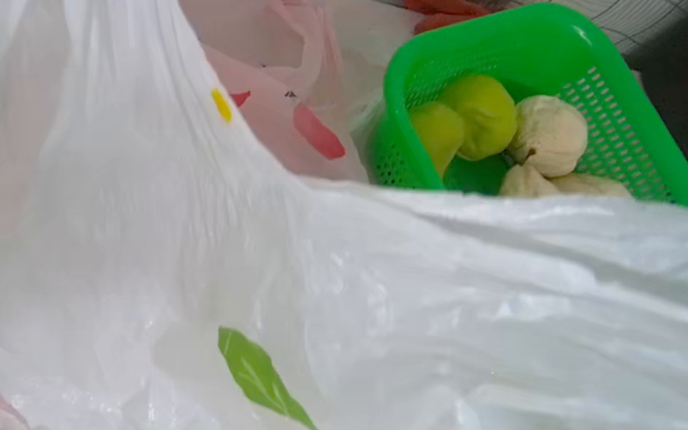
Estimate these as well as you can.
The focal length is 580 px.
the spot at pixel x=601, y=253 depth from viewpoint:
0.184 m
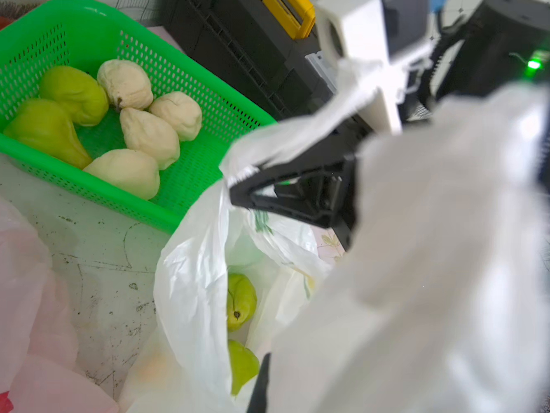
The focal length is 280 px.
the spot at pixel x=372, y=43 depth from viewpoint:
0.126 m
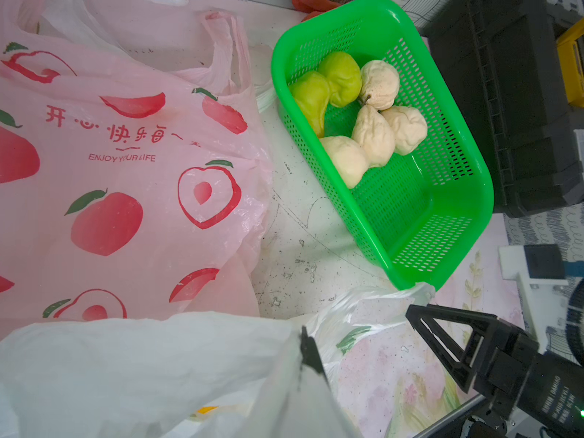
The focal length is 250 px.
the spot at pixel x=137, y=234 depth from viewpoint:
0.226 m
